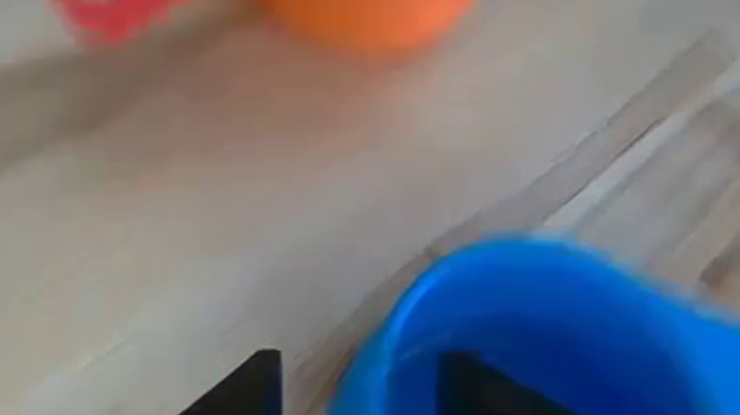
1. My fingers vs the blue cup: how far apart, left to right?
Seen from the wrist camera, the blue cup is offset from the fingertips by 7.5 centimeters right.
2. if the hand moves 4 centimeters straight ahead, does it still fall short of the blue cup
No
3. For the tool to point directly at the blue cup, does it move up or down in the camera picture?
In my own camera frame, to point at the blue cup I have to go down.
